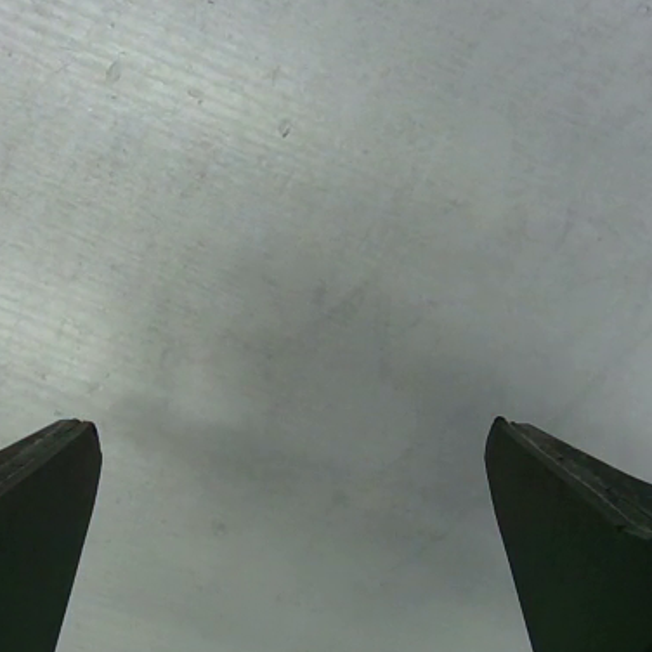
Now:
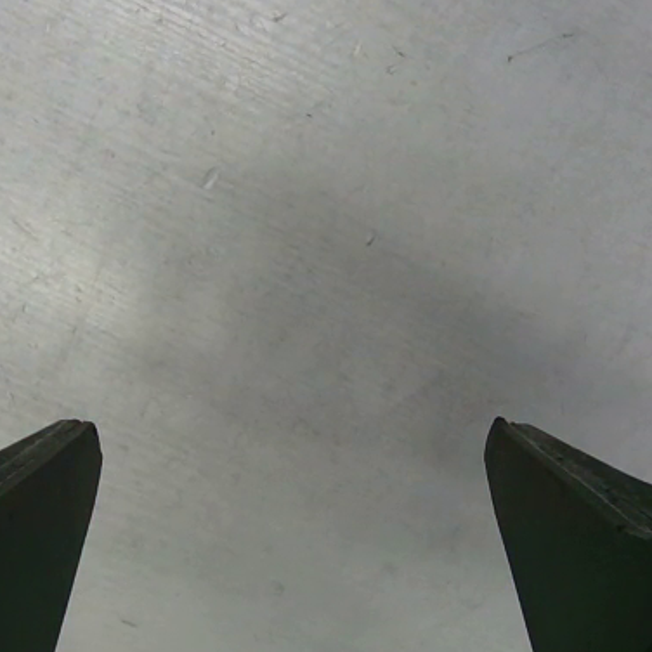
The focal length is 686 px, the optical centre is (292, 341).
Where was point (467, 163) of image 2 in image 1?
[380, 43]
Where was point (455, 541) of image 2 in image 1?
[408, 463]
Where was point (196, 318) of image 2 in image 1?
[109, 225]
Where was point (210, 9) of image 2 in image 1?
out of view
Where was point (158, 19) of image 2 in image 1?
out of view
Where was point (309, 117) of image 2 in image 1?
[211, 2]
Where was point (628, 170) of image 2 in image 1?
[549, 42]
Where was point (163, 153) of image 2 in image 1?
[62, 49]
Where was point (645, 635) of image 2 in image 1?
on the gripper
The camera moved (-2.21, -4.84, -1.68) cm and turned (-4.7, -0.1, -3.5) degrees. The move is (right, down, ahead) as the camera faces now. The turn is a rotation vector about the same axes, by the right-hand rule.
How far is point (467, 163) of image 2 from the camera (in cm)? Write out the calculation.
Match in image 1: (380, 43)
Lens distortion: small
With the camera's turn undone = (380, 43) rotated by (4.7, 0.1, 3.5) degrees = (405, -20)
Shift in y = -20 − 163 = -183 px
Pixels from centre = -20 − 341 = -361 px
Depth = (focal length × move down − pixels from centre × move ahead) ÷ shift = (686 × (-4.84) − (-361) × (-1.68)) ÷ (-183) = (-3320.24 − 606.48) ÷ (-183) = -3926.72 ÷ (-183) = 21.5 cm
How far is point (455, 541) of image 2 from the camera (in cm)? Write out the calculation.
Match in image 1: (408, 463)
Lens distortion: small
With the camera's turn undone = (408, 463) rotated by (4.7, 0.1, 3.5) degrees = (402, 412)
Shift in y = 412 − 541 = -129 px
Pixels from centre = 412 − 341 = 71 px
Depth = (focal length × move down − pixels from centre × move ahead) ÷ shift = (686 × (-4.84) − 71 × (-1.68)) ÷ (-129) = (-3320.24 − (-119.28)) ÷ (-129) = -3200.96 ÷ (-129) = 24.8 cm
